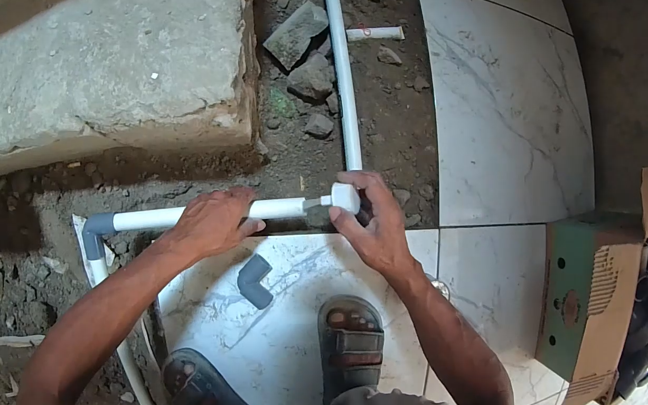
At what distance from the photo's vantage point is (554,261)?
578mm

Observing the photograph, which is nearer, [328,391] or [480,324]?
[328,391]

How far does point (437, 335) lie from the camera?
35.3 cm

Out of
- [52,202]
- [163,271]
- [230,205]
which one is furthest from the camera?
[52,202]

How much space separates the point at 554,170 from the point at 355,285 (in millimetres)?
525

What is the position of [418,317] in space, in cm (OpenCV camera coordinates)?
(11.8, 13.9, 37.0)

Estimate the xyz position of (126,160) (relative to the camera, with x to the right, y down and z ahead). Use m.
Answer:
(-0.359, -0.085, 0.515)

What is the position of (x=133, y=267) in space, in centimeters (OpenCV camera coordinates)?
(-20.0, 6.5, 29.4)

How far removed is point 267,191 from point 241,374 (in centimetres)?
34.4

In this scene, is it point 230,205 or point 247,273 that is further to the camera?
point 247,273

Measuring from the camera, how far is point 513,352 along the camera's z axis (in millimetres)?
619

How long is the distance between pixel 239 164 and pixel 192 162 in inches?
3.27

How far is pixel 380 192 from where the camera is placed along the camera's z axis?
0.363 metres

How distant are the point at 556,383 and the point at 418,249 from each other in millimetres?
679

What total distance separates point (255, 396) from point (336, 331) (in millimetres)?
222

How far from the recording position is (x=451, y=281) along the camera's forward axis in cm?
57.1

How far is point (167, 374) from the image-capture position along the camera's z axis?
0.475m

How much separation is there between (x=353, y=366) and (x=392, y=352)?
0.119 metres

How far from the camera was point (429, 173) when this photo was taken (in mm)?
572

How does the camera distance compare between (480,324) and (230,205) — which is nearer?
(230,205)

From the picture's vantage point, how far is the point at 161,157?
51.4 cm

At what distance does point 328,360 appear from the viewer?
494mm

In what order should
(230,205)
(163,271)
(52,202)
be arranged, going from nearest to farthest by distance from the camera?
(163,271), (230,205), (52,202)
